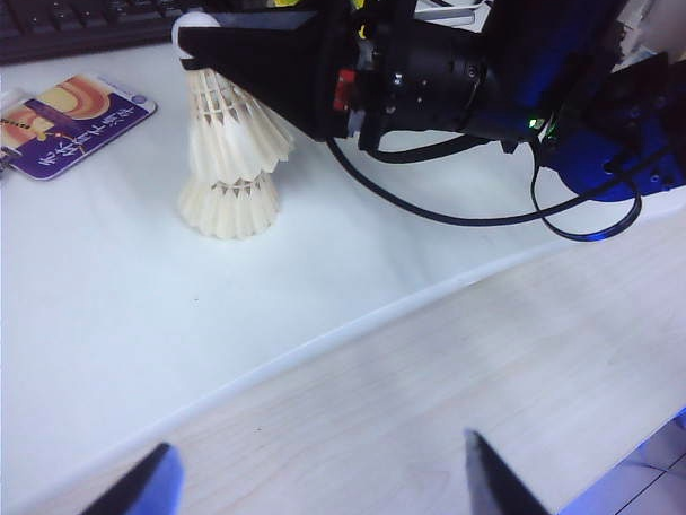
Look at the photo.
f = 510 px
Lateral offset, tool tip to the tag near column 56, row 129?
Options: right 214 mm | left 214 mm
left 214 mm
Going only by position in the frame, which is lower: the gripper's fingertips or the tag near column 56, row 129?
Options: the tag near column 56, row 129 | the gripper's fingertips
the gripper's fingertips
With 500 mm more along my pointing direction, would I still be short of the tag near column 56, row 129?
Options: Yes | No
No
